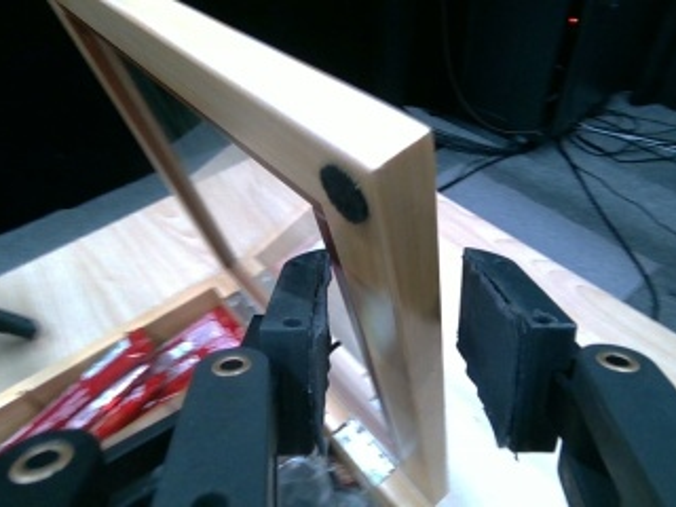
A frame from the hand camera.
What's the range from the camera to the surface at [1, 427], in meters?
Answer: around 0.305 m
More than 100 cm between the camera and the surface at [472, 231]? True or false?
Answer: false
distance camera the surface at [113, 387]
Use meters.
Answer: around 0.307 m
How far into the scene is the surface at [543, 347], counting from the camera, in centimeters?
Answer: around 7.1 cm
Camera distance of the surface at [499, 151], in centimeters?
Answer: around 167.6 cm
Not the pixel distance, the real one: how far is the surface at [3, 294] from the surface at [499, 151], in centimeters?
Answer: around 158.2 cm
